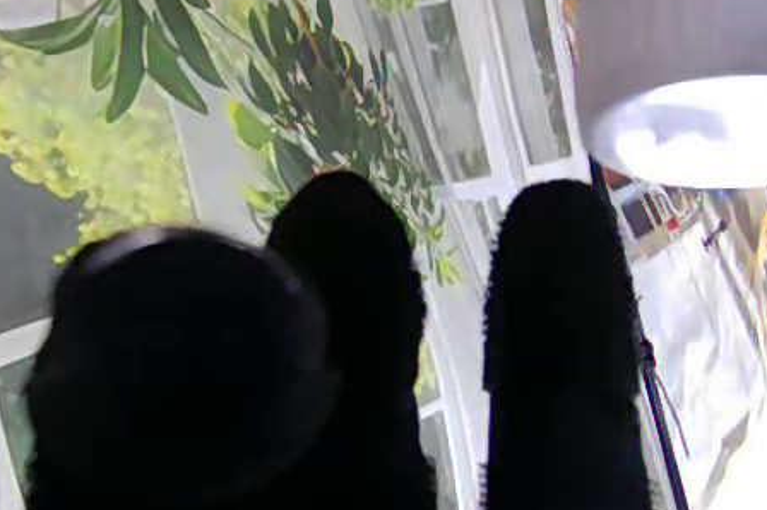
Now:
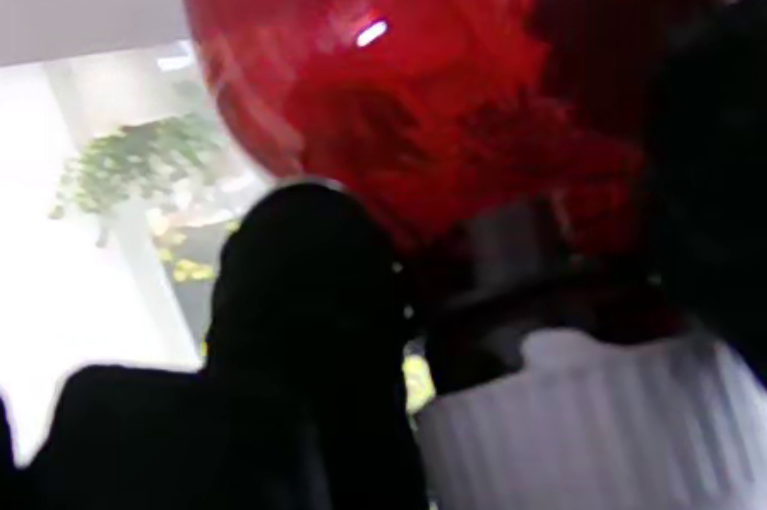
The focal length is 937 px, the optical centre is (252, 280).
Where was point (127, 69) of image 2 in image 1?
out of view
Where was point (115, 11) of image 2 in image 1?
out of view
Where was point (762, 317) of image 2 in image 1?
on the gripper
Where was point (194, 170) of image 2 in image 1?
out of view
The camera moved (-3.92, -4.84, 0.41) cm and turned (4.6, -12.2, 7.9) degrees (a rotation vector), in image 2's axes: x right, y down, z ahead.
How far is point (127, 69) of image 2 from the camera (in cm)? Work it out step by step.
In image 1: out of view, so can't triangulate
Estimated depth ≈ 55.3 cm
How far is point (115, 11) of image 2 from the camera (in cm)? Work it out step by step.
In image 1: out of view, so can't triangulate
Estimated depth ≈ 49.5 cm
